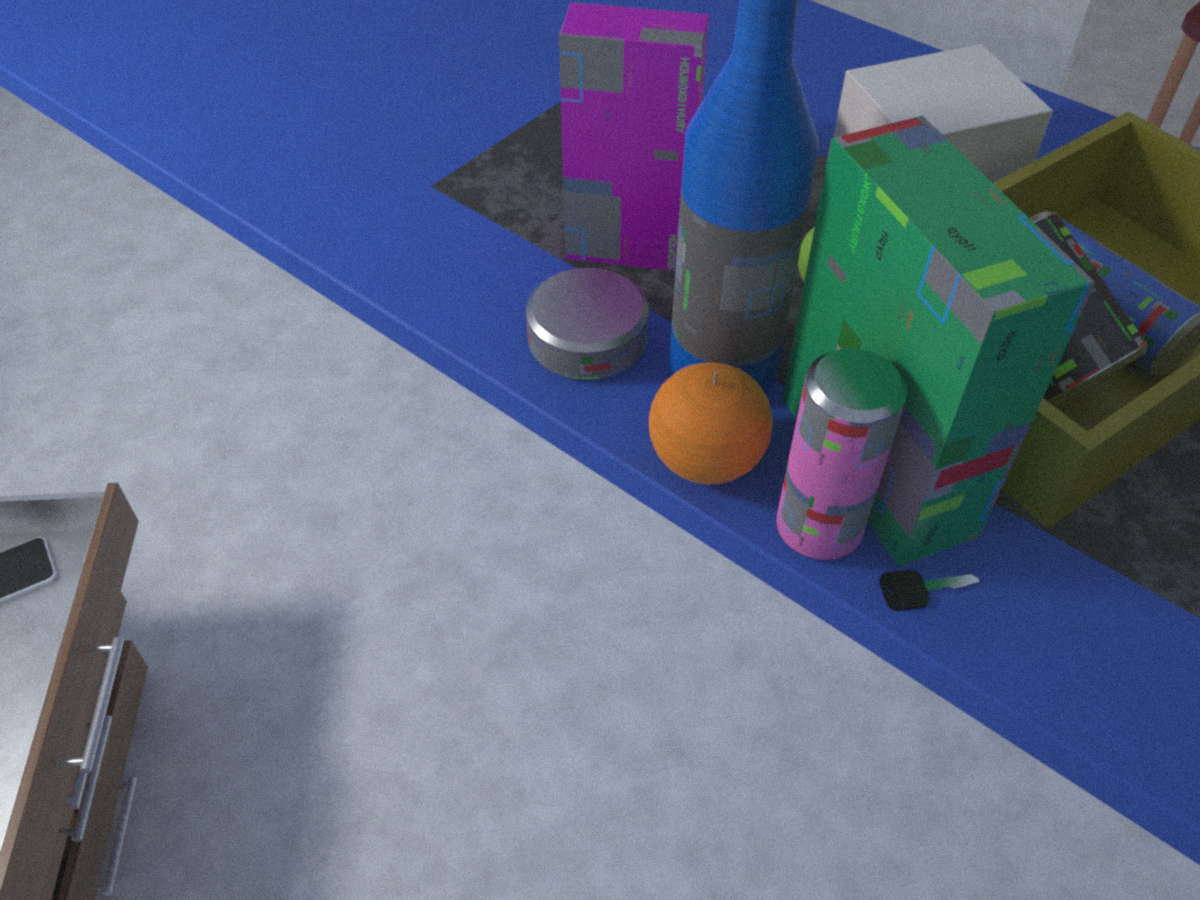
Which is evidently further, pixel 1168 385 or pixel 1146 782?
pixel 1168 385

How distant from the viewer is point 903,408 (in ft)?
1.97

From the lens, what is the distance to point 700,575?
173.7 cm

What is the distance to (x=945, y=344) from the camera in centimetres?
54.4

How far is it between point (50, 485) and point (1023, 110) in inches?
64.62

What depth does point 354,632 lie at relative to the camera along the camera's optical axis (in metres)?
1.67

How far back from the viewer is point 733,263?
0.65 meters

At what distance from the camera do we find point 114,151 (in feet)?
3.14

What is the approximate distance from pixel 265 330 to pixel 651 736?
1.09 metres

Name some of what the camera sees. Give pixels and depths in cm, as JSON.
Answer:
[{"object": "box", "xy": [938, 318], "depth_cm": 54.3}]

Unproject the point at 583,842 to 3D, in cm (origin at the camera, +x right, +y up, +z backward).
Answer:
(-2.2, -52.4, -146.5)

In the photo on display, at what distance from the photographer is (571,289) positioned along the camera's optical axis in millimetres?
767

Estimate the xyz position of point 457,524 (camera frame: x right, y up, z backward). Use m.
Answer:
(-0.234, -0.122, -1.800)

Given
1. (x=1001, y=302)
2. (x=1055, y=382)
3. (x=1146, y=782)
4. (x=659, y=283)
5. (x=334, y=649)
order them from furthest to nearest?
1. (x=334, y=649)
2. (x=659, y=283)
3. (x=1055, y=382)
4. (x=1146, y=782)
5. (x=1001, y=302)

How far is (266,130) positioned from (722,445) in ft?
1.78

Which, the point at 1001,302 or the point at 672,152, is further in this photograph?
the point at 672,152

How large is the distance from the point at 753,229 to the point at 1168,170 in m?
0.40

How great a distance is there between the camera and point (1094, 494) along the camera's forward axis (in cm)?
69.3
